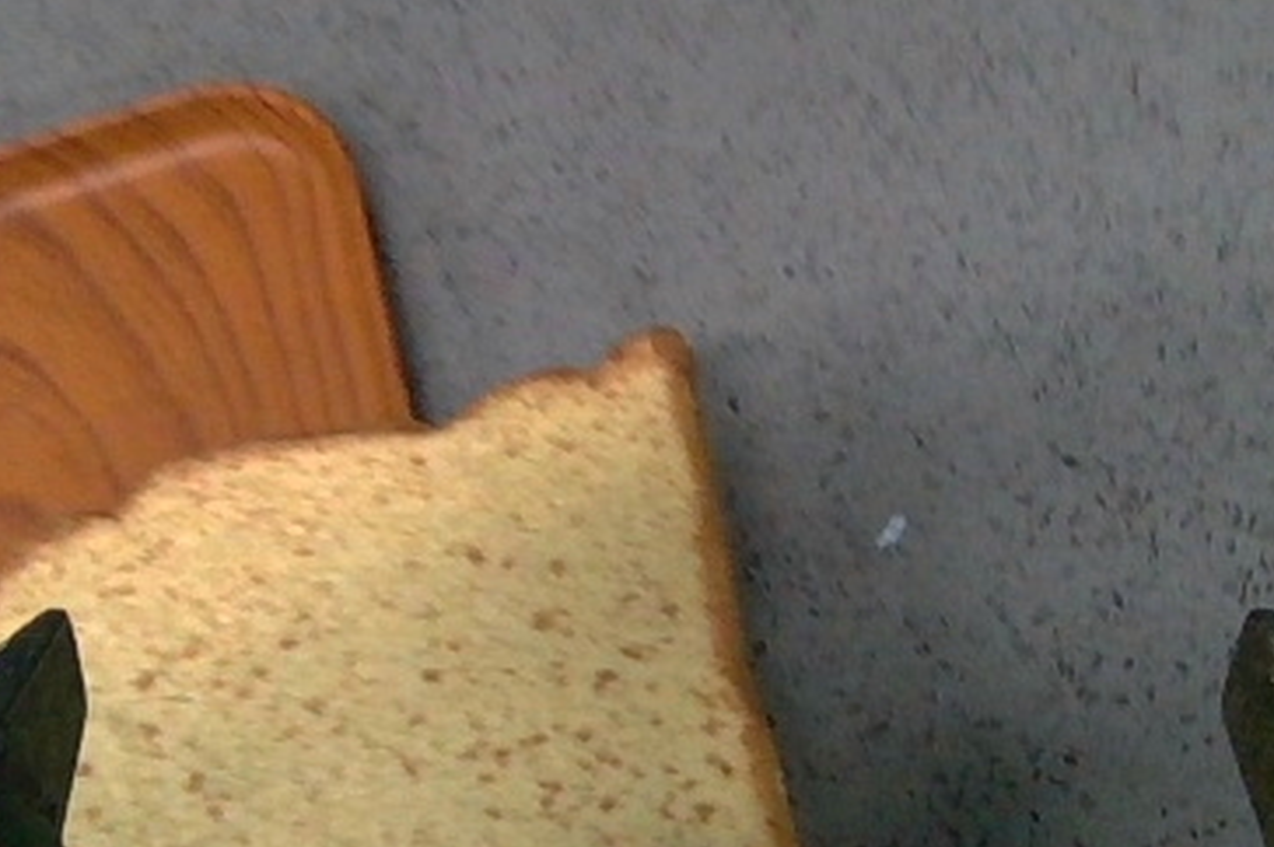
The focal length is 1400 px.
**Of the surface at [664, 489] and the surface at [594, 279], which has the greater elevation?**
The surface at [664, 489].

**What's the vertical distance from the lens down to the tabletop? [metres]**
0.251 m.

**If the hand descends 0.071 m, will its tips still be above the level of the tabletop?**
Yep.

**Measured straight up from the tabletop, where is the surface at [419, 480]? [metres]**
0.031 m.

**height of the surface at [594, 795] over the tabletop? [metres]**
0.034 m.

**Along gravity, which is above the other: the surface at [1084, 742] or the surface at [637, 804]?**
The surface at [637, 804].

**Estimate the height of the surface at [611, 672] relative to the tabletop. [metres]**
0.034 m.

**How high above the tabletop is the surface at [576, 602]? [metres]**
0.033 m.

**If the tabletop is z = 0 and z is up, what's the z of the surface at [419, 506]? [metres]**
0.031 m.

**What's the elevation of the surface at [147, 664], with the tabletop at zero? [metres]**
0.026 m.

